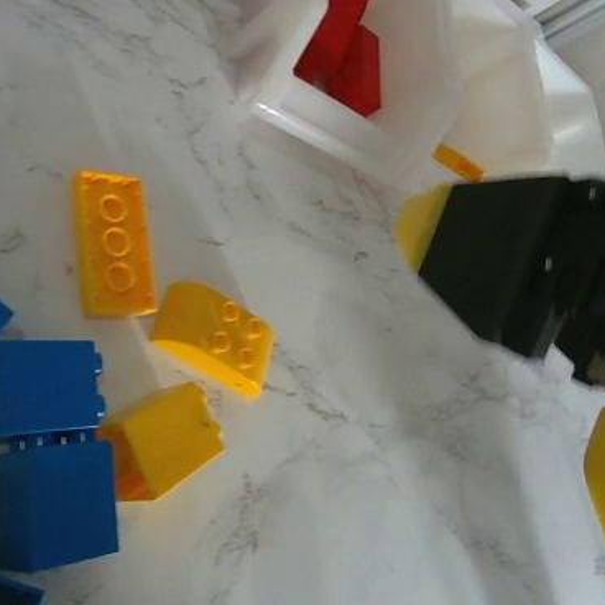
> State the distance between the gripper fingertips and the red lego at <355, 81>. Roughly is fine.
0.36 meters
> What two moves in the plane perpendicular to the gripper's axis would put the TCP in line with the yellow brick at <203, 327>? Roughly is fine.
Left by 0.03 meters / down by 0.11 meters
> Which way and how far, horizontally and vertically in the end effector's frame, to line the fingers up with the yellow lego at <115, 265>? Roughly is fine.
Left by 0.07 meters / down by 0.08 meters
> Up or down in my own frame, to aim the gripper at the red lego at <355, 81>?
Down
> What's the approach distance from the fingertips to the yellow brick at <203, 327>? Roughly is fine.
0.16 meters
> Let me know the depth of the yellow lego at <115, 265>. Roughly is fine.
0.28 meters
